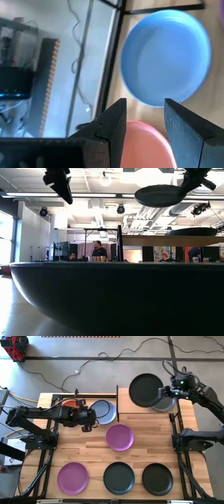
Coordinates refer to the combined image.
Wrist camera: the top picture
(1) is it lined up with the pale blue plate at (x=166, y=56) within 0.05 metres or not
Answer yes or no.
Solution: No
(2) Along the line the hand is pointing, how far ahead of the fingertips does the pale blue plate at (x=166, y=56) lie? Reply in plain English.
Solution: To be level with the pale blue plate at (x=166, y=56), the gripper must still advance 0.254 metres.
